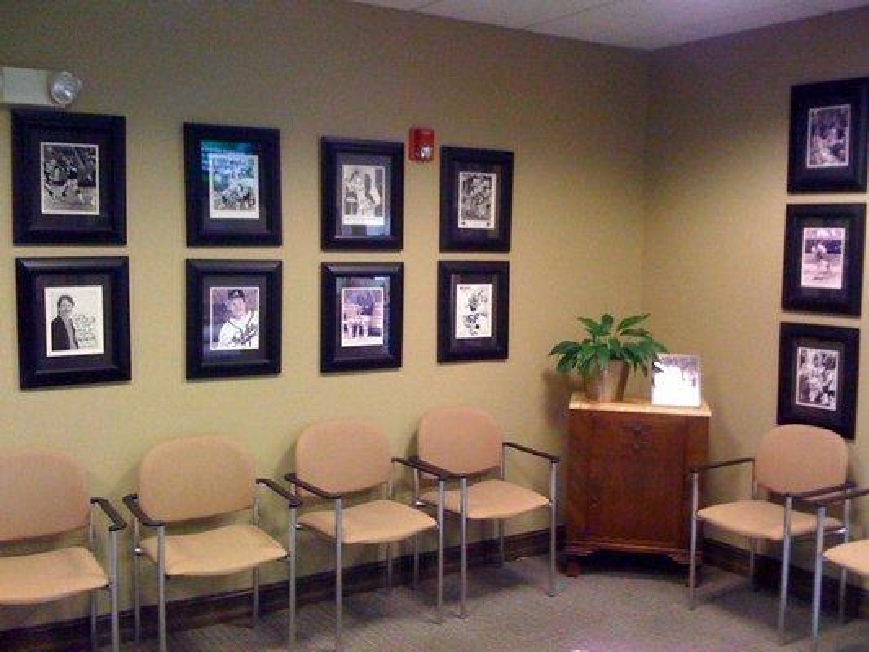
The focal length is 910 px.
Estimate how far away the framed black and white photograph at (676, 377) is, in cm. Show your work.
Edge pixels: (676, 353), (676, 407)
Actual span ≈ 25.2 cm
Apparent span = 407 − 353 = 54 px
Depth = focal length × actual span ÷ apparent span = 910 × 25.2 ÷ 54 = 424.7 cm
